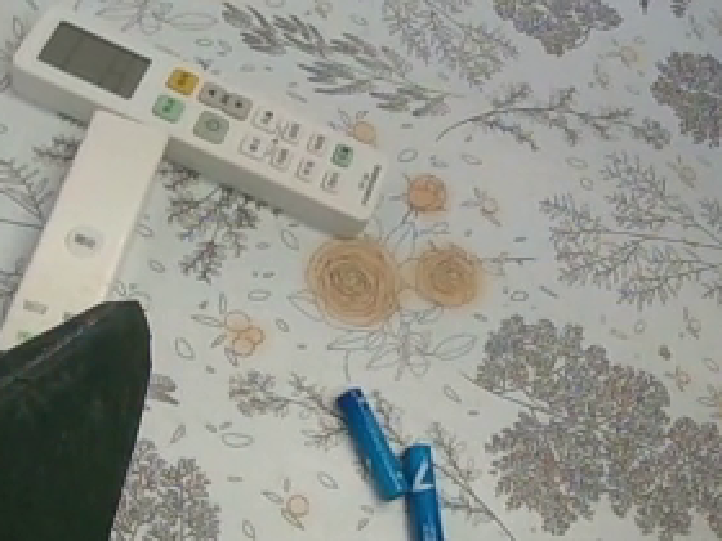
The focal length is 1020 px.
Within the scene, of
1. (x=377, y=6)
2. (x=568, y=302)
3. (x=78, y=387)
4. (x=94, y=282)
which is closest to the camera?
(x=78, y=387)

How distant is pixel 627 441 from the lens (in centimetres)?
41.9

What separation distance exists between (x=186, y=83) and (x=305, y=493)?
0.164 m

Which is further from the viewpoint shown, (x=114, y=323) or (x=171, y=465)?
(x=171, y=465)

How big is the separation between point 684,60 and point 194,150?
0.277 meters

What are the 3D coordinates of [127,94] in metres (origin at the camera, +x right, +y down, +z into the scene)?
(-0.089, -0.068, 0.393)

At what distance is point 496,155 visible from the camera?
459 mm

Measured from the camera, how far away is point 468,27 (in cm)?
48.6

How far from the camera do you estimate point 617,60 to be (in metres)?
0.508

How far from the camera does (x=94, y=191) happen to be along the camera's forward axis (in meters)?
0.367

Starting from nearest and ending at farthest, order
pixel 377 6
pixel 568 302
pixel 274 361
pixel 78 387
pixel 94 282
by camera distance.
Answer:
pixel 78 387 → pixel 94 282 → pixel 274 361 → pixel 568 302 → pixel 377 6

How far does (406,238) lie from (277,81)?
0.292 ft

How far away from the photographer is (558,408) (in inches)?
16.36

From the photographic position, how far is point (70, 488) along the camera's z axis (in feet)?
0.413

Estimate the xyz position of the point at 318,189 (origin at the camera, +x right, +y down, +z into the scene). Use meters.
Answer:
(-0.016, -0.032, 0.402)

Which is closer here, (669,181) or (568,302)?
(568,302)

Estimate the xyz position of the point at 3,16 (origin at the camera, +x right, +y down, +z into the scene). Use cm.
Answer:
(-14.2, -10.2, 41.2)

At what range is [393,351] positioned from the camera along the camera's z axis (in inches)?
15.89

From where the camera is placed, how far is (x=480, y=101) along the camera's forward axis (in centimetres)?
46.9

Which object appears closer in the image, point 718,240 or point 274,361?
point 274,361

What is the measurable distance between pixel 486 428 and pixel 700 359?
115mm

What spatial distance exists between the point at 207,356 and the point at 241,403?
21 millimetres
